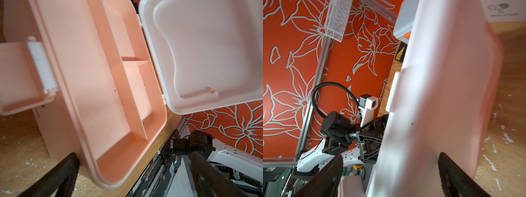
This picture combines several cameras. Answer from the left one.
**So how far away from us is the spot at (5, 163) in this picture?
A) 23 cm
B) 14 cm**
B

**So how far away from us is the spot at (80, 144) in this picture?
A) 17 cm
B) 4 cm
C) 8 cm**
C

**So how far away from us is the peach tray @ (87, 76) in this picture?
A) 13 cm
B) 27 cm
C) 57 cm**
A

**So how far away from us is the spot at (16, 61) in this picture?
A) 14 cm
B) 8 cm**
B

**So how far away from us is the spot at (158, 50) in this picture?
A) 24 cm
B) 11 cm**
A

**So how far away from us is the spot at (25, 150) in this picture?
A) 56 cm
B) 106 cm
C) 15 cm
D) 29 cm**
C

